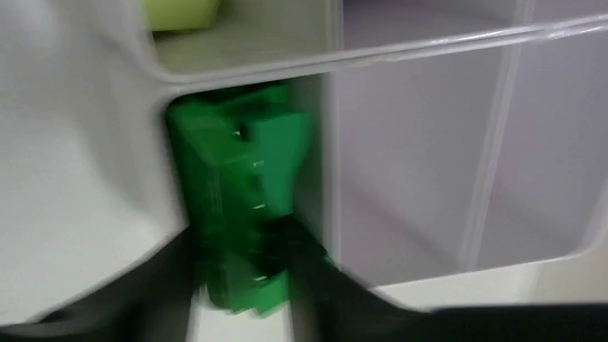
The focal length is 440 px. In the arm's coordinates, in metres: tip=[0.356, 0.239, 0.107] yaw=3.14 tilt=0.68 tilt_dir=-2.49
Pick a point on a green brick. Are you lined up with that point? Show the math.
Green brick: pixel (237, 184)
Where the gripper would land if lowered vertically: (239, 232)
Gap right in the picture ≈ -0.008 m
Gap up in the picture ≈ 0.028 m
Picture right, in the arm's axes = (cos(yaw), sin(yaw)) = (cos(3.14), sin(3.14)) = (-1.000, 0.002)
Picture up, in the arm's axes = (-sin(yaw), cos(yaw)) = (-0.002, -1.000)
Move = gap right × picture right + gap up × picture up = -0.008 × (-1.000, 0.002) + 0.028 × (-0.002, -1.000) = (0.008, -0.028) m
New position = tip + move = (0.356, 0.239) + (0.008, -0.028) = (0.364, 0.211) m
Length of the move = √(0.008² + (-0.028)²) = 0.029 m
Lined up (within 0.02 m)? 0.029 ≥ 0.02, so no
